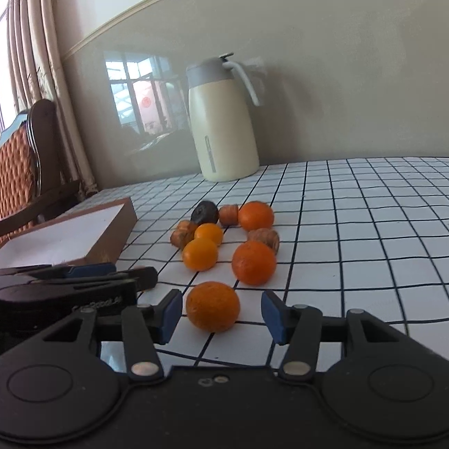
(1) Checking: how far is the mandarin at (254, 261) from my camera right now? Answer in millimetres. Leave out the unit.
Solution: 216
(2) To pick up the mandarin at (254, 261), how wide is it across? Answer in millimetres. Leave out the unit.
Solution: 39
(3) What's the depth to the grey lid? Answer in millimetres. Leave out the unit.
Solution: 449
